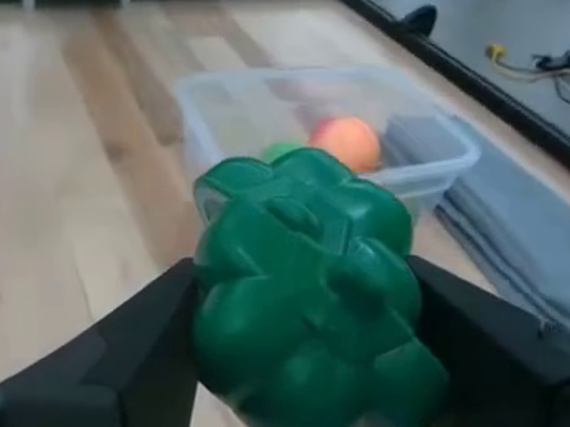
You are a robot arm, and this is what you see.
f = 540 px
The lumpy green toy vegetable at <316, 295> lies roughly 29 millimeters from the fingertips.
